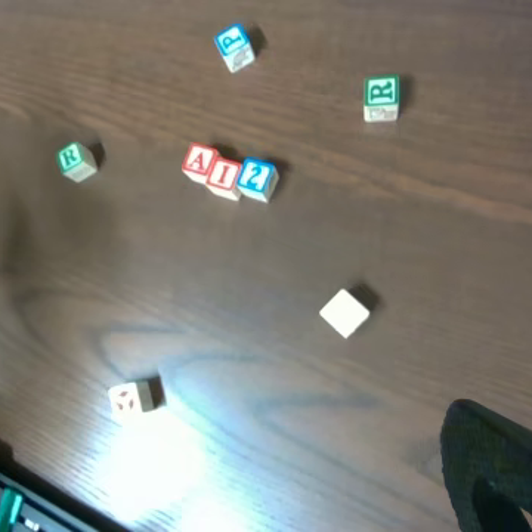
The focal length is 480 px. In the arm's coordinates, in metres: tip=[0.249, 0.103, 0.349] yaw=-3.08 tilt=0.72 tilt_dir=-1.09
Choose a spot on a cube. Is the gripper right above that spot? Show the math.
Cube: pixel (380, 87)
Spot straight below the gripper: (336, 385)
Offset right in the image ~ 0.054 m
Offset up in the image ~ 0.263 m
Image right, in the arm's axes = (cos(yaw), sin(yaw)) = (cos(-3.08), sin(-3.08)) = (-0.998, -0.062)
Image up, in the arm's axes = (-sin(yaw), cos(yaw)) = (0.062, -0.998)
Move = offset right * image right + offset up * image up = 0.054 * (-0.998, -0.062) + 0.263 * (0.062, -0.998) = (-0.038, -0.266) m
Target = tip + move = (0.249, 0.103) + (-0.038, -0.266) = (0.211, -0.163) m
Length of the move = sqrt((-0.038)**2 + (-0.266)**2) = 0.269 m
Lined up (within 0.02 m)? 0.269 >= 0.02, so no
